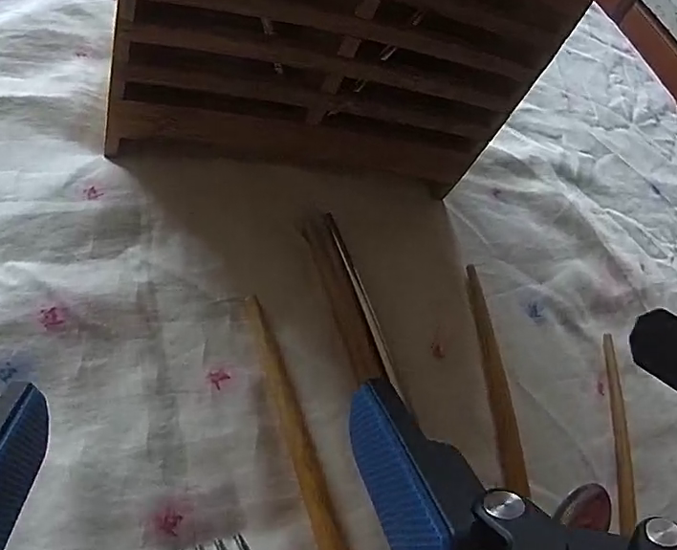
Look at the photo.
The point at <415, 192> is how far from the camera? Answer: 23.7 cm
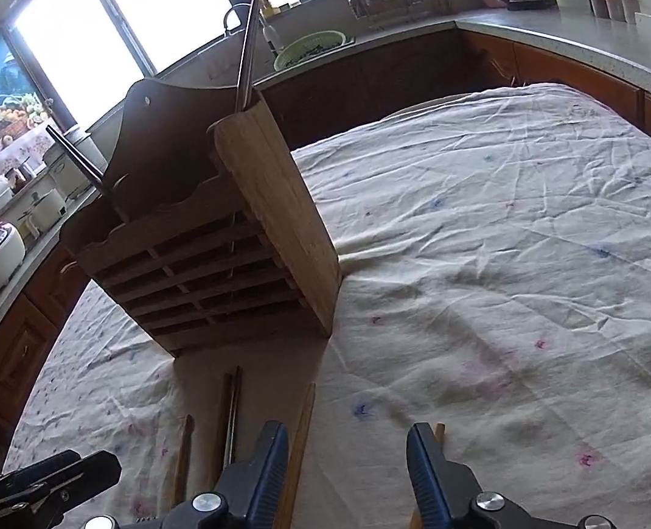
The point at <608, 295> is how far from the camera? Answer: 16.0 cm
